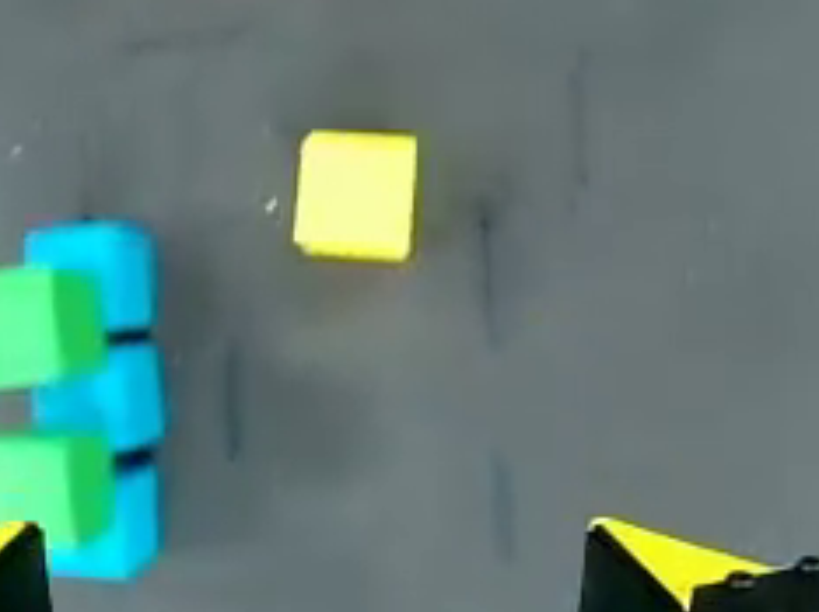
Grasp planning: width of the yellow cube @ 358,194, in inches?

1.3 inches

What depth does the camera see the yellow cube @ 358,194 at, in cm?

20.2 centimeters

